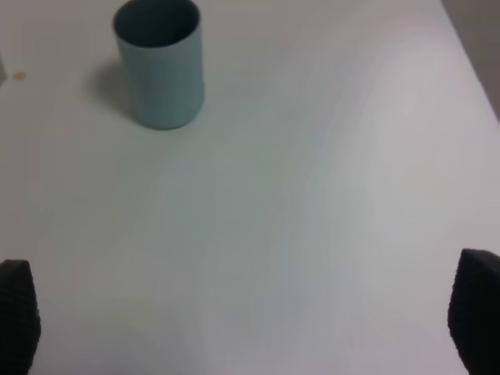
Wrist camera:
<question>With depth held fixed, what translation aligns the gripper with the teal cup? No need to be exact. Use a full sentence.</question>
<answer>To aim the arm at the teal cup, jog it 6 cm to the left and 1 cm up.</answer>
<question>What is the depth gap between the gripper fingertips and the teal cup, along the approach direction only? No need to be exact. Use a full sentence.</question>
<answer>For the fingertips to be even with the teal cup, the arm must advance 29 cm.</answer>
